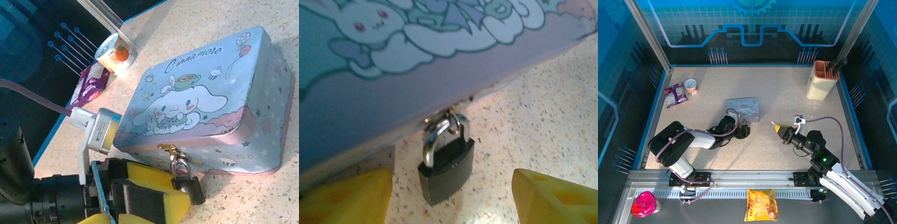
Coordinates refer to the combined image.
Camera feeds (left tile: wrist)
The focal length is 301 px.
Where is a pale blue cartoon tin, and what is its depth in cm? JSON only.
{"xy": [203, 97], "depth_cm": 29.3}
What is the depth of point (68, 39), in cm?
89.5
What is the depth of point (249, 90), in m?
0.251
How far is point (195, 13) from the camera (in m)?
0.585
